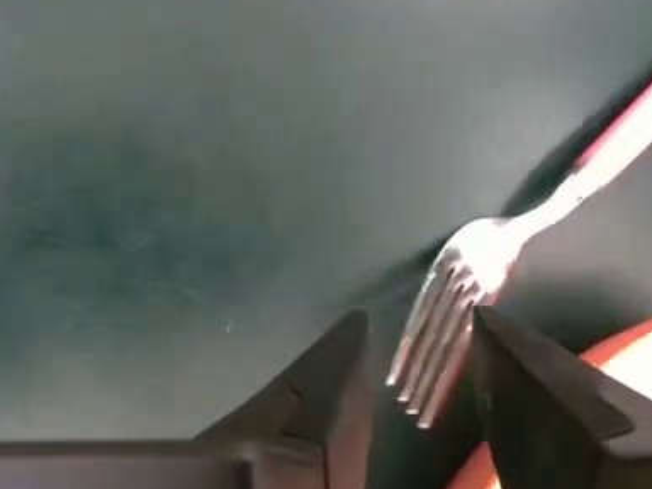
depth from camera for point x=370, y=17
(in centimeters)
14.6 centimeters
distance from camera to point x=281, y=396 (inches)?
2.8 inches
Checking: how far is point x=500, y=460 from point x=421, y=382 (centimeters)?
7.9 centimeters
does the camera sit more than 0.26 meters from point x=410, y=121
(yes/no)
No
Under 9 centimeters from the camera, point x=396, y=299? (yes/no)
No
